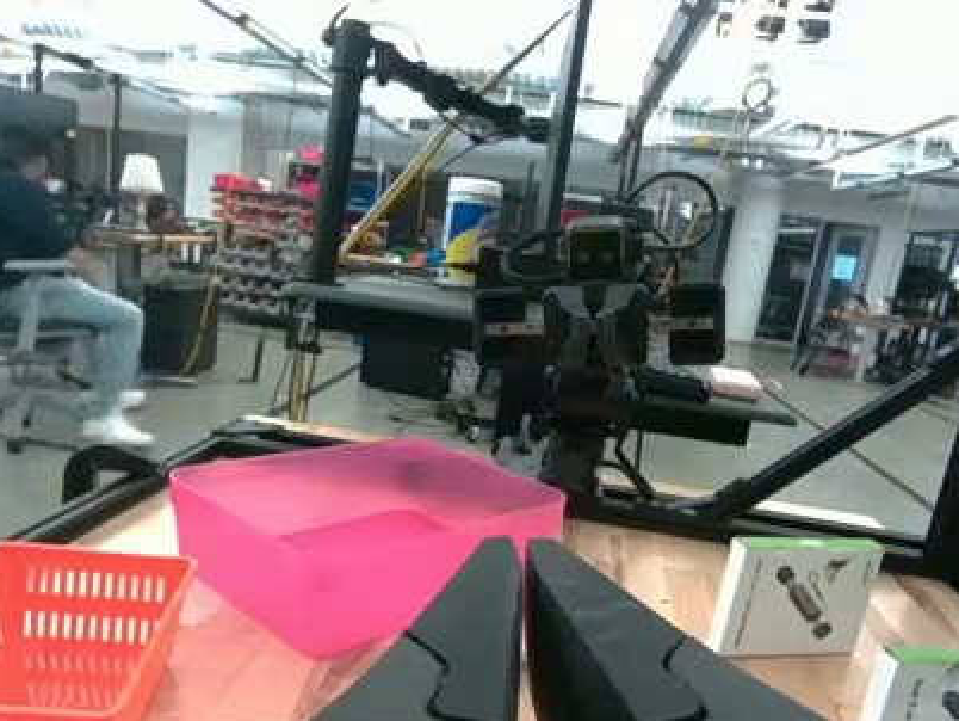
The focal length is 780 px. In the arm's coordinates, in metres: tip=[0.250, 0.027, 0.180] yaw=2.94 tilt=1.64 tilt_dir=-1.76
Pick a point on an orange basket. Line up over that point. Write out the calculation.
Orange basket: at (29, 648)
Where the gripper would land: below the image
Offset right in the image ≈ -0.225 m
Offset up in the image ≈ 0.283 m
Image right, in the arm's axes = (cos(yaw), sin(yaw)) = (cos(2.94), sin(2.94)) = (-0.980, 0.200)
Image up, in the arm's axes = (-sin(yaw), cos(yaw)) = (-0.200, -0.980)
Move = offset right × image right + offset up × image up = -0.225 × (-0.980, 0.200) + 0.283 × (-0.200, -0.980) = (0.164, -0.322) m
Goal = tip + move = (0.250, 0.027) + (0.164, -0.322) = (0.414, -0.295) m
Length of the move = √(0.164² + (-0.322)²) = 0.361 m
Lined up to begin with (within 0.02 m)? 0.361 ≥ 0.02, so no
